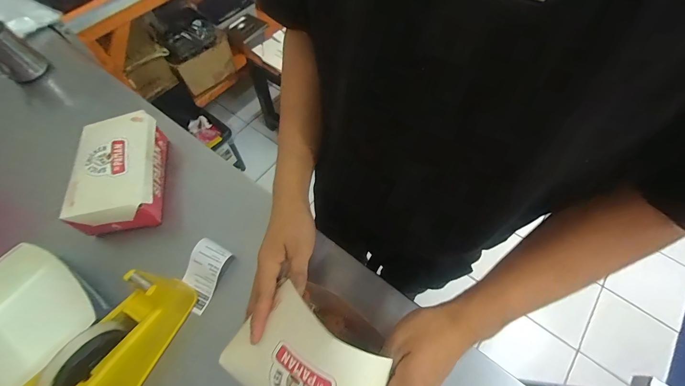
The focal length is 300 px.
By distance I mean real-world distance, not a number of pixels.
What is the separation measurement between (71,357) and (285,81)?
1.241 ft

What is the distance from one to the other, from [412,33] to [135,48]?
3.450 feet

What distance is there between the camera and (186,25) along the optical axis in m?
1.255

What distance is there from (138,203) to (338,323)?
33.5cm

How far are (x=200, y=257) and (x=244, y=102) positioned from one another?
4.989ft

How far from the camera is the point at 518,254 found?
0.321 m

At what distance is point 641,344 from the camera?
4.018 ft

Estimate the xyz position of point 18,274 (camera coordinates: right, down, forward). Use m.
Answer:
(-0.472, 0.118, 0.438)

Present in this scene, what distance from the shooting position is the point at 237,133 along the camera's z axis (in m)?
1.639

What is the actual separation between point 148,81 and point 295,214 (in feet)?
4.017

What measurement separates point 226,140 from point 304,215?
1094 millimetres

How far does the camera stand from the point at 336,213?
0.600 m

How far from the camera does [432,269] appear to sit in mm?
561

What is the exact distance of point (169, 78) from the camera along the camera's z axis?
132.2 centimetres

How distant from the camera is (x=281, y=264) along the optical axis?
349 millimetres

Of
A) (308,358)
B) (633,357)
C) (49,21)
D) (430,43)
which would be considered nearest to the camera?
(308,358)

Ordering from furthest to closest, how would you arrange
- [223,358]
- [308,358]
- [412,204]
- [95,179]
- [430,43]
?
[412,204] > [430,43] > [95,179] > [223,358] > [308,358]

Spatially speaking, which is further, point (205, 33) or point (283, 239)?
point (205, 33)

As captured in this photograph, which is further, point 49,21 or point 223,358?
point 49,21

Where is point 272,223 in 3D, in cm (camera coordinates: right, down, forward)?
(-8.5, 3.8, 36.9)

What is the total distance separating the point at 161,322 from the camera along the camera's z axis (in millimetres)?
383

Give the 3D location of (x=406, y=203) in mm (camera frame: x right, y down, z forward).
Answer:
(128, 20, 598)

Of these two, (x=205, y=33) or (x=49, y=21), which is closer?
(x=49, y=21)
